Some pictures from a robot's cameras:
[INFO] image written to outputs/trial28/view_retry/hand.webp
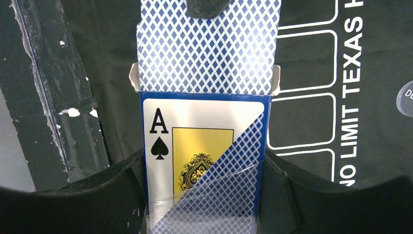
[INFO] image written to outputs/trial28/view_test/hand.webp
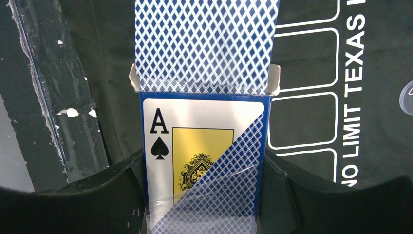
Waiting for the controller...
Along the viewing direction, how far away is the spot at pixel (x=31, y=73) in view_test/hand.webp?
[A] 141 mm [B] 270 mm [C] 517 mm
B
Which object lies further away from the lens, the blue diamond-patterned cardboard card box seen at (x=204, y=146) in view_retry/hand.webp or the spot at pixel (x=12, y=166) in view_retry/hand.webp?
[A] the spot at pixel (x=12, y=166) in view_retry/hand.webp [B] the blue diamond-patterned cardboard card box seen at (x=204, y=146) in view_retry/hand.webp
A
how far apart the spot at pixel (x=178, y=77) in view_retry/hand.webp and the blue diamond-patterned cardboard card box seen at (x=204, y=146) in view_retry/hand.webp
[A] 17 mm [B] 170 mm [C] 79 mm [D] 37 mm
D
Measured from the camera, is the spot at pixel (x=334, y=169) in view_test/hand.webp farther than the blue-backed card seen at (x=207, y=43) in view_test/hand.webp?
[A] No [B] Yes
B
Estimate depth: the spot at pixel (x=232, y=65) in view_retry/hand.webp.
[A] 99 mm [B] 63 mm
A
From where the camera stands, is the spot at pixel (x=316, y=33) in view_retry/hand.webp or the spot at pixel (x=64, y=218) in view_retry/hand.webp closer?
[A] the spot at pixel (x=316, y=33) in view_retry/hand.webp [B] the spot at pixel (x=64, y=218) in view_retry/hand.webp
B
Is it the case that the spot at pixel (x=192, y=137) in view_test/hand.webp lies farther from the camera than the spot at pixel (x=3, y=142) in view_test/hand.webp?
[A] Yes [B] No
B
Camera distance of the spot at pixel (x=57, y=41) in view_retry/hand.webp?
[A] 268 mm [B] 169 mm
A
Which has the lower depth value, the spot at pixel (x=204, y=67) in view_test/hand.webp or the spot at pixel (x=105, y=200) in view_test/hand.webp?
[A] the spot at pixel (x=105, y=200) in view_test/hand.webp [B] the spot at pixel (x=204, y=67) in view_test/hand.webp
A
